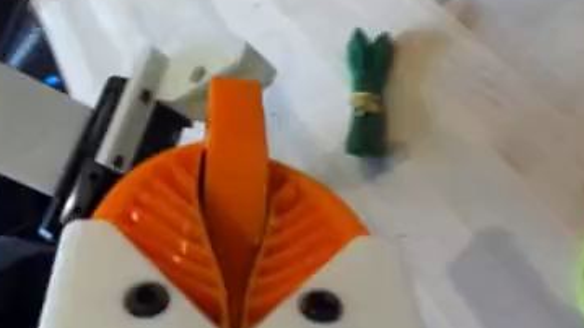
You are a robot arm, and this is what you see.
Operator: the camera and the point at (539, 210) more than 49 cm apart? Answer in JSON.
Robot: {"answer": false}
Operator: the camera and the point at (77, 254) more than 6 cm apart? Answer in JSON.
Robot: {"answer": true}
Operator: the camera and the point at (124, 145) more than 10 cm apart? Answer in JSON.
Robot: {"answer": true}
Operator: the camera and the point at (402, 322) more than 30 cm apart? Answer in JSON.
Robot: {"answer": false}
